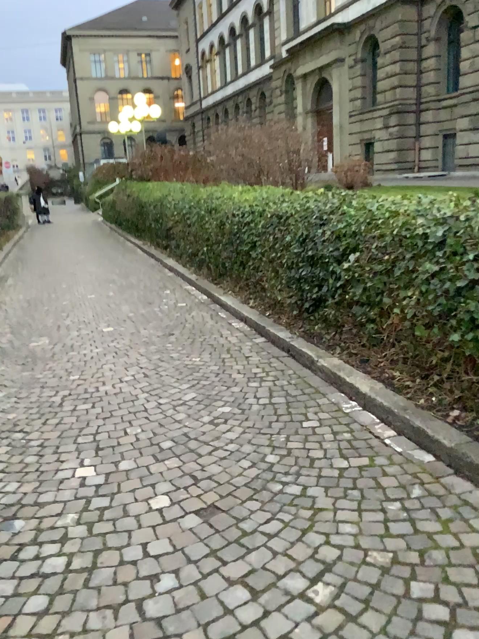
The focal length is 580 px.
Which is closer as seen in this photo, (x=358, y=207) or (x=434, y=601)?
(x=434, y=601)

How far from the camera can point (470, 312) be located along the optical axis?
10.4 feet

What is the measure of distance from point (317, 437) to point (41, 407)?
1.91 metres

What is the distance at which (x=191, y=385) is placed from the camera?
4103 mm

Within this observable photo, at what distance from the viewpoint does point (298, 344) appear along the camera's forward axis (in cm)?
475

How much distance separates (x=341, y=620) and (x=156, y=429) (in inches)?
70.5

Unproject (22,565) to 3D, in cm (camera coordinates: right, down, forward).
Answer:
(-85, 96, 226)

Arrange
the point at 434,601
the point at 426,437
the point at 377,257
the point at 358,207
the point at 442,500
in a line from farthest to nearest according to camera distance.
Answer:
1. the point at 358,207
2. the point at 377,257
3. the point at 426,437
4. the point at 442,500
5. the point at 434,601

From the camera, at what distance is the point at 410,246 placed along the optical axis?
3665mm

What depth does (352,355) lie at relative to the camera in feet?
14.0

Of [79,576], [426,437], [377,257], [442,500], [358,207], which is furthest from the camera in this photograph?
[358,207]

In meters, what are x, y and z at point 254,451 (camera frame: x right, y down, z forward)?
(0.08, 0.70, 3.08)

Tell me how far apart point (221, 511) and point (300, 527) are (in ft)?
1.20

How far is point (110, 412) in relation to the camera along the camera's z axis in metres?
3.72

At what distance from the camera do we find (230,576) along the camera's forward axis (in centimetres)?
210

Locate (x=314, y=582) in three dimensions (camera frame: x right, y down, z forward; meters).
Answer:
(0.26, 0.92, 2.04)

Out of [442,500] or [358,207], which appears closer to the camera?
[442,500]

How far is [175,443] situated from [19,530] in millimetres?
964

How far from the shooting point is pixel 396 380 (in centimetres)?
372

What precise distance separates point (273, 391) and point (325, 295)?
1.17 metres

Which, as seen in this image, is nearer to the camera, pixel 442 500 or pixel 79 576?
pixel 79 576

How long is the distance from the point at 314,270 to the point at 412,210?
3.90 ft

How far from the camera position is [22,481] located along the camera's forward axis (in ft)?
9.60
